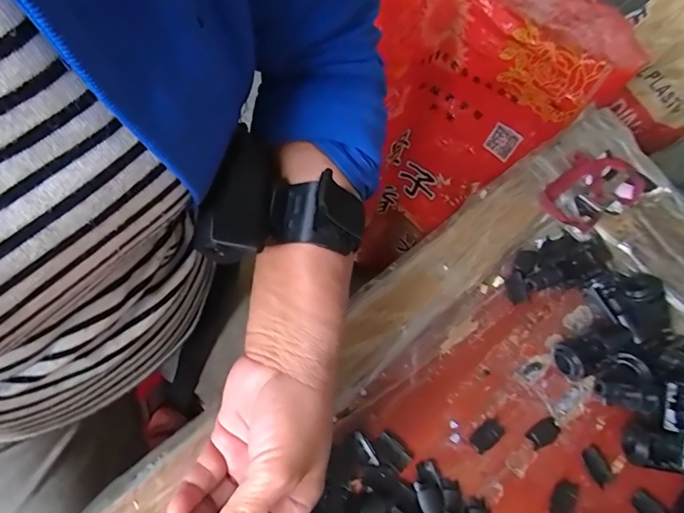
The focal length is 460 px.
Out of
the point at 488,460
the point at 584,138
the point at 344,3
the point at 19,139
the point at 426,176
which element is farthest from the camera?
the point at 426,176

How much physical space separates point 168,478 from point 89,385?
8.5 cm

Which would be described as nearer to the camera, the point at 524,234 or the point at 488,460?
the point at 488,460

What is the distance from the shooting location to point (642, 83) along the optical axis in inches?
31.05

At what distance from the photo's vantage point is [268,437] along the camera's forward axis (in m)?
0.214

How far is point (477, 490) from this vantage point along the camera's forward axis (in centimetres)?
31.0

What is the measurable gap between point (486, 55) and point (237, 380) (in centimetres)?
56.8

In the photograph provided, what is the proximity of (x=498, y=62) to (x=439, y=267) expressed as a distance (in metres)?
0.414

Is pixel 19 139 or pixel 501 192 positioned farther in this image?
pixel 501 192

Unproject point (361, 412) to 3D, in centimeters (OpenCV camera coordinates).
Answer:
(1.2, 10.4, 31.0)

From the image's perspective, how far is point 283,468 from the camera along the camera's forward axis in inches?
8.24

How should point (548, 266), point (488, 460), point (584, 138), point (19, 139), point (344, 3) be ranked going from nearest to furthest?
1. point (19, 139)
2. point (344, 3)
3. point (488, 460)
4. point (548, 266)
5. point (584, 138)

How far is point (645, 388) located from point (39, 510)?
0.450m

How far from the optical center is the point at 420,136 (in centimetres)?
77.4

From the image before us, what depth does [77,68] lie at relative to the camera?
0.130 m

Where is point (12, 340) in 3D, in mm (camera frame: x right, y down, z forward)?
(-131, 33, 174)

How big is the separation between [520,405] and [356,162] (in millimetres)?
205

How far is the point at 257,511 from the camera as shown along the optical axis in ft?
0.677

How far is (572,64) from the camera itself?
55.2 cm

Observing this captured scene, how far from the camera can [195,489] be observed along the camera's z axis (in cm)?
22.8

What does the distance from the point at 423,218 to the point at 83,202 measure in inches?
29.95

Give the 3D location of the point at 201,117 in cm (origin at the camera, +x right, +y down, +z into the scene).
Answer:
(-6.0, -6.0, 19.3)

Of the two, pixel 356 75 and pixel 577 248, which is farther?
pixel 577 248
